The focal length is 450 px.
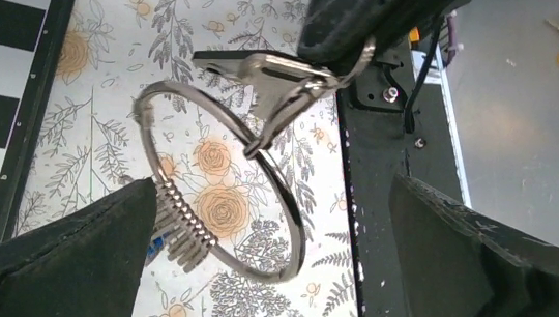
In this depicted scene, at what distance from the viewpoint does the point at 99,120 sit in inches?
12.81

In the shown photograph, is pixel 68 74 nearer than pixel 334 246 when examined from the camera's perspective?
Yes

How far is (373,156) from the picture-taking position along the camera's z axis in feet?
1.32

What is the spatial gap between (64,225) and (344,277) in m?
0.29

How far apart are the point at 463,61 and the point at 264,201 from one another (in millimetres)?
287

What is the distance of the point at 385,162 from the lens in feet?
1.33

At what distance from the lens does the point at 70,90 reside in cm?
32.3

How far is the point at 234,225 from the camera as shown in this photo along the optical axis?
1.114 feet

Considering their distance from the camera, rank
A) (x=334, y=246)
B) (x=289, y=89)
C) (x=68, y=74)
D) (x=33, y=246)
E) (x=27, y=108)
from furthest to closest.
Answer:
(x=334, y=246) > (x=68, y=74) > (x=27, y=108) > (x=289, y=89) > (x=33, y=246)

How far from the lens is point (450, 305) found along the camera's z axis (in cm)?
9.7

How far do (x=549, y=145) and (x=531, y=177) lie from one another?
56 millimetres

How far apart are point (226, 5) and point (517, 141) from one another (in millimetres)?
337

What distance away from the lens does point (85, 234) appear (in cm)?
9.5

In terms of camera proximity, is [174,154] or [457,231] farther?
[174,154]

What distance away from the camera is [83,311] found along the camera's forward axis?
0.312ft

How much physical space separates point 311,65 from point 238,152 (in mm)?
260

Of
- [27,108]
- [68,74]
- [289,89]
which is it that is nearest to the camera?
[289,89]

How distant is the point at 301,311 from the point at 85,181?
0.18 metres

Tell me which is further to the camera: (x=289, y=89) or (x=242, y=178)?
(x=242, y=178)

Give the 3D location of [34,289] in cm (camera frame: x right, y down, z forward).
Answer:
(-4.1, 2.2, 7.6)

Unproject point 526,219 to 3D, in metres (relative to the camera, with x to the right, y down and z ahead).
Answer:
(0.247, 0.060, 0.448)

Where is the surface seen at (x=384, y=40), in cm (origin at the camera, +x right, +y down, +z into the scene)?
(2.3, -2.6, 9.7)

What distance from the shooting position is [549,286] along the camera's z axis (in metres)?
0.07
